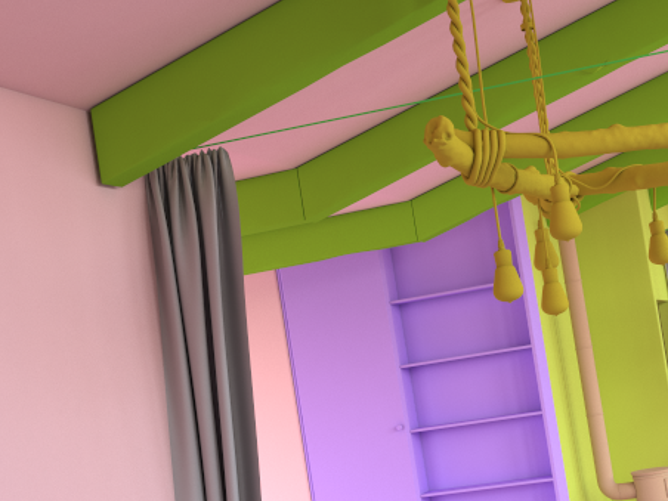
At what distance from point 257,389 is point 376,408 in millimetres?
947

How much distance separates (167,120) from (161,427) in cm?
114

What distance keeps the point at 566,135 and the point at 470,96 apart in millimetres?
326

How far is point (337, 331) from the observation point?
958 centimetres

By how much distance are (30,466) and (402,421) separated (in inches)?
217

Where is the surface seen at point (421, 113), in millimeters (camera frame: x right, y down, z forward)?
(435, -674, 6498)

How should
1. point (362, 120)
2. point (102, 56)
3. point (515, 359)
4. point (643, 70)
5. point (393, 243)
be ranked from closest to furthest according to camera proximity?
point (102, 56), point (362, 120), point (643, 70), point (393, 243), point (515, 359)

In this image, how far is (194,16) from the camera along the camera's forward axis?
4426 mm

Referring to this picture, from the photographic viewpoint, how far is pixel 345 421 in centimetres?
953

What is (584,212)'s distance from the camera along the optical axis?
1121cm

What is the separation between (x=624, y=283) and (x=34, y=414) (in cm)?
771

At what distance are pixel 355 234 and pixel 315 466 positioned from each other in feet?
6.28

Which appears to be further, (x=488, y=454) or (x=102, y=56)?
(x=488, y=454)

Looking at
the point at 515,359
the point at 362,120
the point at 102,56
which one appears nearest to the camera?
the point at 102,56

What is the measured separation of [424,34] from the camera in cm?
556

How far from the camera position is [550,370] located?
9.45 metres

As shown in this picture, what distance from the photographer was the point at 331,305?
9601mm

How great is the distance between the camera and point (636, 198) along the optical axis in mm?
11058

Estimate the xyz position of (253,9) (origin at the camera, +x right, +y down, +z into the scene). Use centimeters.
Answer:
(-27, -82, 457)

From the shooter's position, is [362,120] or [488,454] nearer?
[362,120]

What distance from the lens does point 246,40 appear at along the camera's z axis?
4614mm

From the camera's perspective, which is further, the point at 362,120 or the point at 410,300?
the point at 410,300

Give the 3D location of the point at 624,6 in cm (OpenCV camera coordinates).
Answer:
(136, -114, 618)
